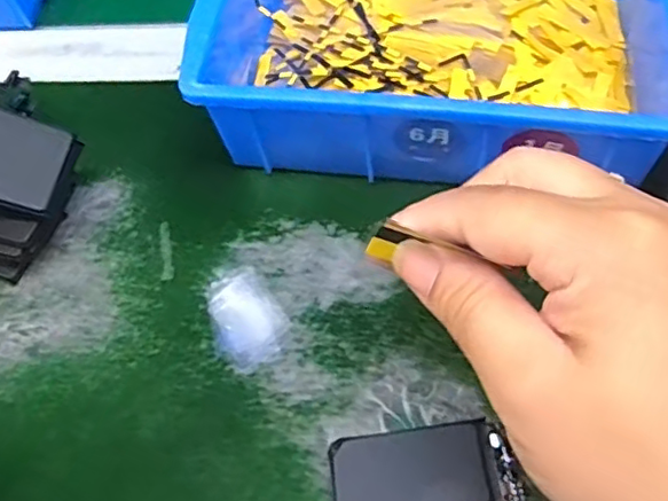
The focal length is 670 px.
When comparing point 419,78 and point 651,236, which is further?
point 419,78

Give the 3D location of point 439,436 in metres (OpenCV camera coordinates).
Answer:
(0.037, 0.064, 0.242)

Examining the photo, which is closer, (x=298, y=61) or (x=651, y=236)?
(x=651, y=236)

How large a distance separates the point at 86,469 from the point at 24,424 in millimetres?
31

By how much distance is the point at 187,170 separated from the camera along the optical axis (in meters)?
0.312

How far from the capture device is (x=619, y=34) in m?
0.305

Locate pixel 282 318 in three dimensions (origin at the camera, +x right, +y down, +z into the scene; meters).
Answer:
(-0.021, 0.027, 0.275)

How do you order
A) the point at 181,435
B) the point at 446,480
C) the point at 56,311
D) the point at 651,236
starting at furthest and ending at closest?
the point at 56,311, the point at 181,435, the point at 446,480, the point at 651,236

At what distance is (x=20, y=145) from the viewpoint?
27.0 centimetres

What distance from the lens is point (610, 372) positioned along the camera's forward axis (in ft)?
0.461

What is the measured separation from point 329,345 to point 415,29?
0.150 metres

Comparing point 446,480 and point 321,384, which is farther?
point 321,384

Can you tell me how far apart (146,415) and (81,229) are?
9.3cm

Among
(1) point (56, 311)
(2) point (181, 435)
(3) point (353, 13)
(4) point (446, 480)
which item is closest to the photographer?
(4) point (446, 480)

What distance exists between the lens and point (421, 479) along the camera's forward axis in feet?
0.765

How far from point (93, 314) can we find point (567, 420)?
0.668ft

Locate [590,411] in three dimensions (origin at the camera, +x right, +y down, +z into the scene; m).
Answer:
(0.053, 0.033, 0.142)

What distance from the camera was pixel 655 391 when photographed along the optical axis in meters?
0.136

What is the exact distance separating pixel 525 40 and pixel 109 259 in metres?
0.214

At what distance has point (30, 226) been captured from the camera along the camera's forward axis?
274 millimetres

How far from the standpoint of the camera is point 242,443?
10.06 inches

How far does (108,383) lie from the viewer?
0.270 metres

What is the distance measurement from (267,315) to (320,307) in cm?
2.1
